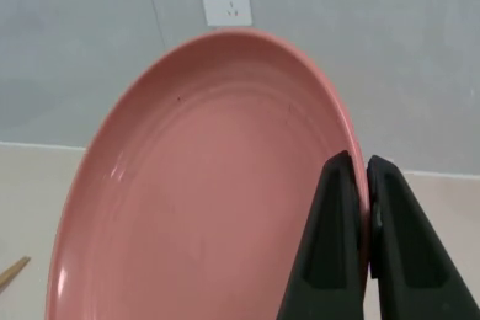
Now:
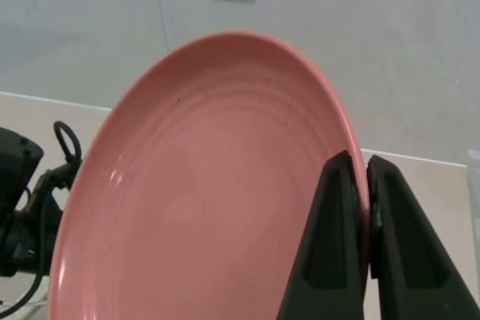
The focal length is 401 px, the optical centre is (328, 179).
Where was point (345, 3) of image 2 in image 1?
[345, 21]
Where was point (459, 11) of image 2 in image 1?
[464, 16]
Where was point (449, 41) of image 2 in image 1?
[457, 48]
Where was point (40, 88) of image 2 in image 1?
[55, 136]
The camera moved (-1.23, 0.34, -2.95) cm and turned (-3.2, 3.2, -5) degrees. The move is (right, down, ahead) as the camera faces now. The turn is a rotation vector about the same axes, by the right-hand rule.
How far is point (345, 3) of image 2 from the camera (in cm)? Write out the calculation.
Match in image 1: (345, 21)
Lens distortion: small
Corrected for the turn = (345, 21) rotated by (3.2, -3.2, 5) degrees = (338, -4)
Disparity in x = 338 - 345 = -7 px, too small to triangulate
Depth by eye ≈ 66.5 cm
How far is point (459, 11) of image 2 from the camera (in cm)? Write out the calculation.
Match in image 1: (464, 16)
Lens distortion: small
Corrected for the turn = (464, 16) rotated by (3.2, -3.2, 5) degrees = (457, 4)
Disparity in y = 4 - 11 = -7 px, too small to triangulate
Depth by eye ≈ 62.8 cm
